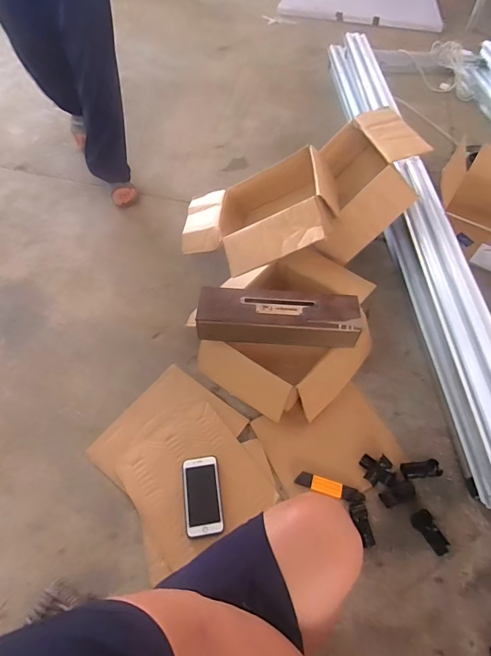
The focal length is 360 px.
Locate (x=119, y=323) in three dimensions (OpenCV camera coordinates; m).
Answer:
(-0.365, -0.012, 1.050)

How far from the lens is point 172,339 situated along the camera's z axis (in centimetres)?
101.8

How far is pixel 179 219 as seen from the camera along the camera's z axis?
1335mm

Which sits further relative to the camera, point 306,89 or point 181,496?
point 306,89

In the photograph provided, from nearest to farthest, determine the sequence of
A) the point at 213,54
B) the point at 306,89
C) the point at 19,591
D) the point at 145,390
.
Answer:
the point at 19,591, the point at 145,390, the point at 306,89, the point at 213,54

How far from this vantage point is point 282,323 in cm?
82.2

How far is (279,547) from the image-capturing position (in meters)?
0.39

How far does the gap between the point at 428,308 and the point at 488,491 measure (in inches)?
17.53

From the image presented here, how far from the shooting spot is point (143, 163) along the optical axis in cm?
148.1

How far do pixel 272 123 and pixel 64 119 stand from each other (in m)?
0.98

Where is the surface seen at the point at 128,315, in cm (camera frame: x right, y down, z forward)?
(-34.5, -3.6, 106.9)

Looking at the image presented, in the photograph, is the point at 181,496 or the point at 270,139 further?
the point at 270,139

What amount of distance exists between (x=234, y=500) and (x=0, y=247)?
1114 millimetres

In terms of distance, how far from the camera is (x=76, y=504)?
2.537 ft

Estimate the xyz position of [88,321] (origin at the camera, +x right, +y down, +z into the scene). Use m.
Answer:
(-0.455, -0.017, 1.053)

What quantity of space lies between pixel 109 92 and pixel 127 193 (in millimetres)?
313

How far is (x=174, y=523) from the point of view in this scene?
2.517 ft

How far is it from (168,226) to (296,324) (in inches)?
28.28

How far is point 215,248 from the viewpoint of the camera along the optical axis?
116.4 cm

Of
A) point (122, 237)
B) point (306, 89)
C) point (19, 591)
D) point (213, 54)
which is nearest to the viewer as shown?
point (19, 591)

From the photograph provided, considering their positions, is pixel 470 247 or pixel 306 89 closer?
pixel 470 247

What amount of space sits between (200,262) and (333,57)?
1865 mm

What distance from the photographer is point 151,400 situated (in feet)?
2.95
